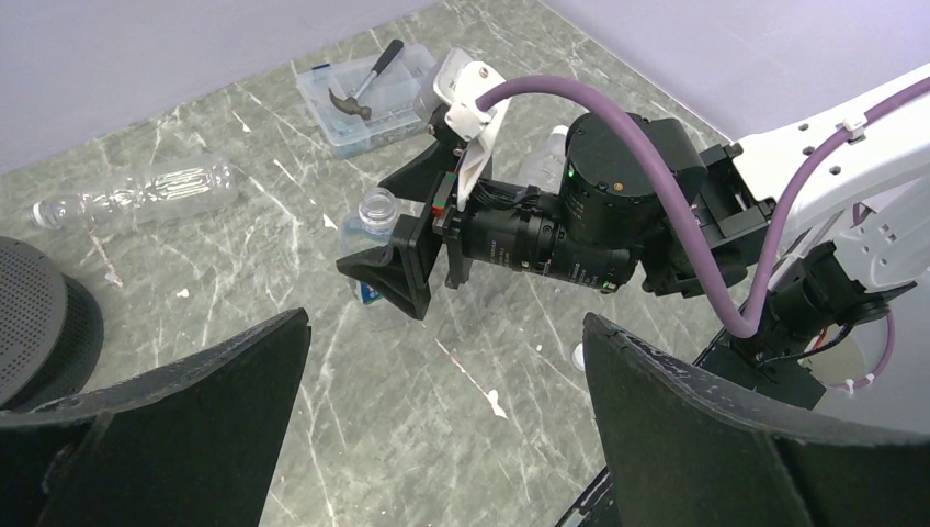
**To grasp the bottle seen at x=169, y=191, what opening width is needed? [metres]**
around 0.067 metres

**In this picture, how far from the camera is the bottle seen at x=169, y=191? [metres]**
around 0.545 metres

